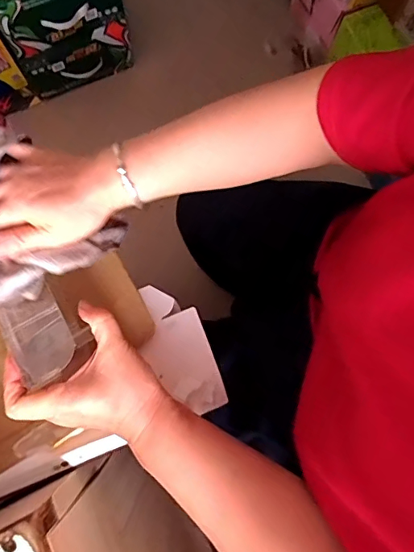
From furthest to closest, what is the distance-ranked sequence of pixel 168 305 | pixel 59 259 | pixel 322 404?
pixel 168 305
pixel 59 259
pixel 322 404

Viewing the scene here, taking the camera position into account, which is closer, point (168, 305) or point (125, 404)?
point (125, 404)

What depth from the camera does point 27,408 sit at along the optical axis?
0.38 m

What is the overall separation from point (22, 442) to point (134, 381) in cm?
15.5

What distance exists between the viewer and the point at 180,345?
1.611ft

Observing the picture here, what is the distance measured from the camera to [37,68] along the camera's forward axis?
1045 millimetres

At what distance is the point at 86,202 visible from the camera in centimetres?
39.2

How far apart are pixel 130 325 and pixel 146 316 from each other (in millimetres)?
18

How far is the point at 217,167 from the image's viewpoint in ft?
1.33

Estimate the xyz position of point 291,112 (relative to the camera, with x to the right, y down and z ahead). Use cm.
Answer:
(6.9, -13.6, 36.6)

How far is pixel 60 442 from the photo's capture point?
464mm

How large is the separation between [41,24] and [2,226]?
754 millimetres

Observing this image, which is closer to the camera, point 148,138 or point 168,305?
point 148,138

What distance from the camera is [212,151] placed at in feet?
1.30

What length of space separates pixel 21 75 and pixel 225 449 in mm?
1096

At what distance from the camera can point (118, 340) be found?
404 millimetres

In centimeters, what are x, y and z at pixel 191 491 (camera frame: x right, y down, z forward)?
(-1.3, 15.9, 39.1)

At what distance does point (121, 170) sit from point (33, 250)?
0.335 feet

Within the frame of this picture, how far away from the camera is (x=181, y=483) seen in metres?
0.39

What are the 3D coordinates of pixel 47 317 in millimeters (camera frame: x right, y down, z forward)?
(-136, 32, 404)

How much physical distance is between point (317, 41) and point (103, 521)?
1.12m

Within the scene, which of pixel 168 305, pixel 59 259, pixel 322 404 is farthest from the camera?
pixel 168 305
